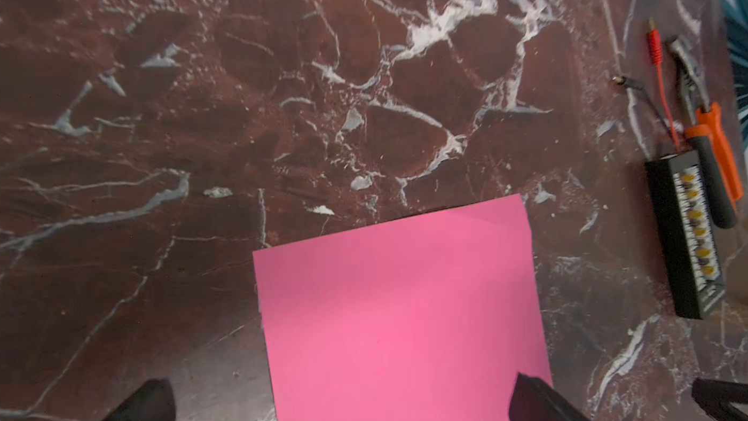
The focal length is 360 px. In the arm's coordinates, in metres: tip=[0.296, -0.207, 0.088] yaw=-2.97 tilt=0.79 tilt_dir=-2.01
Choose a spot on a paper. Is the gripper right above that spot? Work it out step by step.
Paper: at (401, 342)
Spot straight below the gripper: (257, 336)
Gap right in the picture ≈ 0.078 m
Gap up in the picture ≈ -0.011 m
Picture right, in the arm's axes = (cos(yaw), sin(yaw)) = (cos(-2.97), sin(-2.97)) = (-0.985, -0.171)
Picture up, in the arm's axes = (-sin(yaw), cos(yaw)) = (0.171, -0.985)
Move = gap right × picture right + gap up × picture up = 0.078 × (-0.985, -0.171) + (-0.011) × (0.171, -0.985) = (-0.079, -0.003) m
New position = tip + move = (0.296, -0.207) + (-0.079, -0.003) = (0.217, -0.210) m
Length of the move = √((-0.079)² + (-0.003)²) = 0.079 m
Lined up (within 0.02 m)? 0.079 ≥ 0.02, so no
